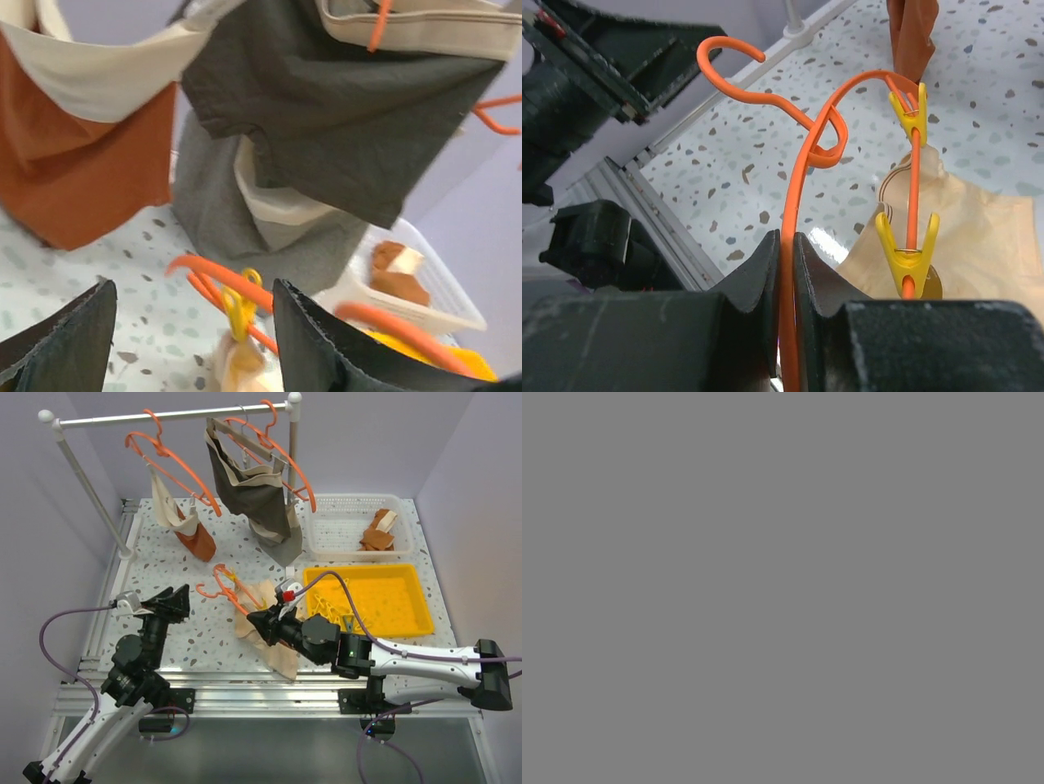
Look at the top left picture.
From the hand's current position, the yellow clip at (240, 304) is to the right.
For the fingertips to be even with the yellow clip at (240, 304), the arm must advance 8.1 centimetres.
